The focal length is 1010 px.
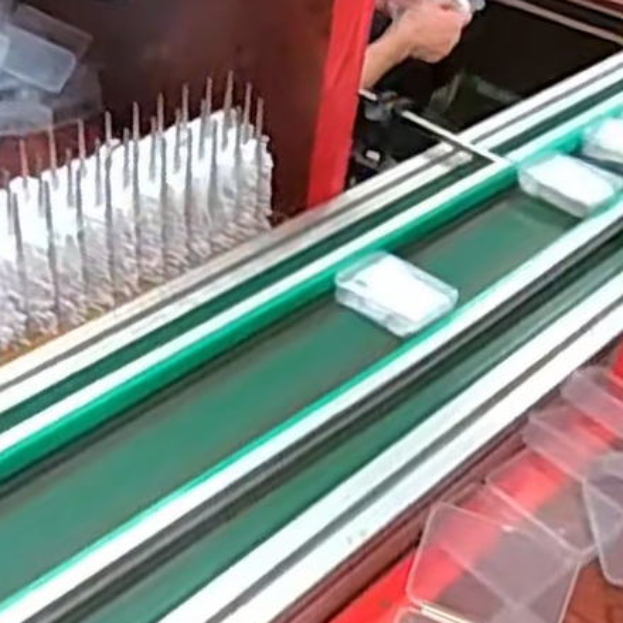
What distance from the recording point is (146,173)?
81.6 cm

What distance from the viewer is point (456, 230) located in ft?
3.107

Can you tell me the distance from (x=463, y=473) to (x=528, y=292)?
182 mm

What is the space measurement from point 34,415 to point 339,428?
203 millimetres

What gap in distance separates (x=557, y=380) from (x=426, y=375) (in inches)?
3.86

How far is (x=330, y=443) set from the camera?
0.677 m

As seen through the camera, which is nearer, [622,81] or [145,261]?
[145,261]

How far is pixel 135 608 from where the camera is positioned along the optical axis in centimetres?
55.7

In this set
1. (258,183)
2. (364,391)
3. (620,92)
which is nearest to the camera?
(364,391)

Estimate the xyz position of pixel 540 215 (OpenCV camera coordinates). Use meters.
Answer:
(0.214, -0.090, 0.972)

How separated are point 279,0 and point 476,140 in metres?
0.271

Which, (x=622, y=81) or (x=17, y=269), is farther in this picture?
(x=622, y=81)

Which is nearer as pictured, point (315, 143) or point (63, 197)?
point (63, 197)

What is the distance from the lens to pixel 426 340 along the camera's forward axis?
2.471 ft

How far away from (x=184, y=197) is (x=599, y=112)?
50.9 cm

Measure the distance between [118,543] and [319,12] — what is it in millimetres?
499

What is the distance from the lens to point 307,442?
67.0cm

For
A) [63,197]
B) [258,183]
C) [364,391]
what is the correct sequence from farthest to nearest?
[258,183] > [63,197] > [364,391]

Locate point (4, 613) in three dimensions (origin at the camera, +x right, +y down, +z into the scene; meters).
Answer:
(-0.165, 0.163, 0.533)

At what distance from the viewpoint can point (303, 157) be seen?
0.925 m

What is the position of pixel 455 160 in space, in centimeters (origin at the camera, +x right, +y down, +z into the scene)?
(14.2, -15.0, 101.9)

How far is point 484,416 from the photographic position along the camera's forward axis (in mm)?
725

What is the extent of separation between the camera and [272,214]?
36.61 inches
